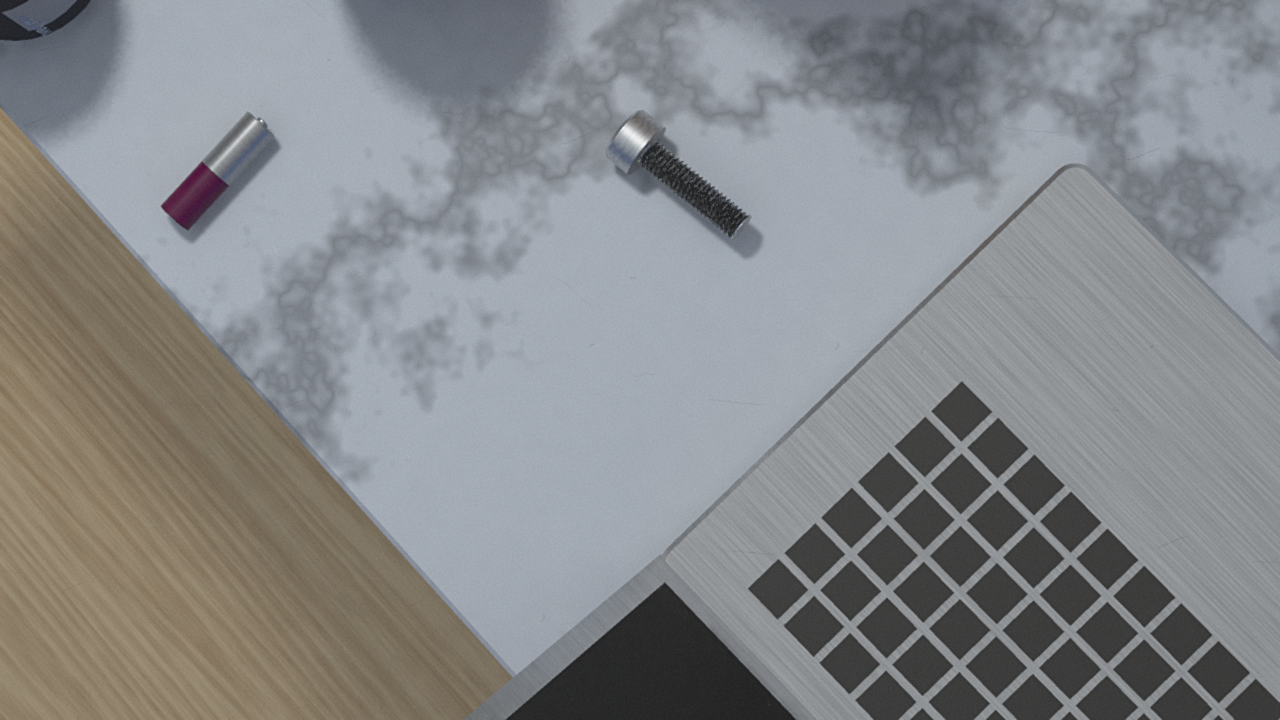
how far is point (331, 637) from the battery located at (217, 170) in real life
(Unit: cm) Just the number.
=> 76.7
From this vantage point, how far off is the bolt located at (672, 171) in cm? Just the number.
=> 91.2
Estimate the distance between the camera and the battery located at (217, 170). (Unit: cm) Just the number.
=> 92.6
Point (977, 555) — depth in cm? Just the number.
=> 89.3
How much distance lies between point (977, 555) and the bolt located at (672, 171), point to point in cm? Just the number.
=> 18.3
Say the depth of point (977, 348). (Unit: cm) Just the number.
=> 90.1
